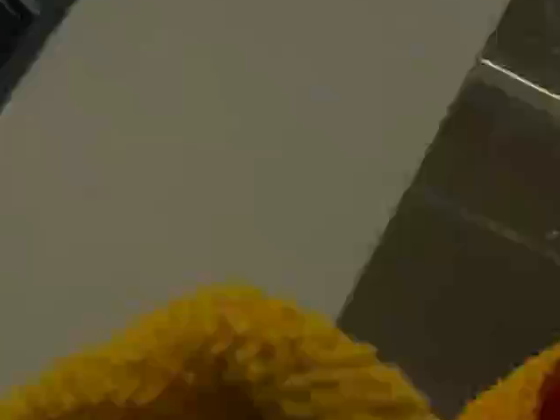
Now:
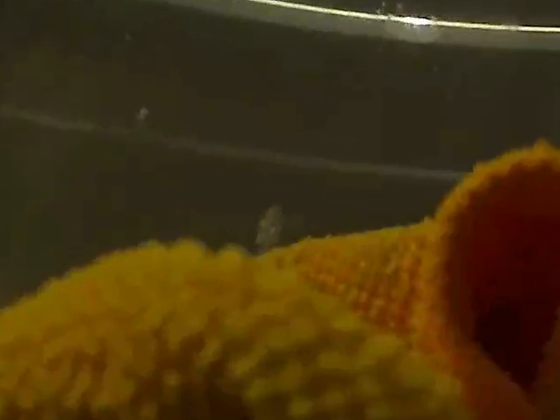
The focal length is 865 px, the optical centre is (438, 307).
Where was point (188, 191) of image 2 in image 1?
out of view
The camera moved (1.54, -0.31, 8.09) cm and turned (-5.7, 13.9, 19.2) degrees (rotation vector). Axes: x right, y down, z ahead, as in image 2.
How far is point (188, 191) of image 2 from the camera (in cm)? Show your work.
In image 1: out of view, so can't triangulate
Depth ≈ 12.9 cm
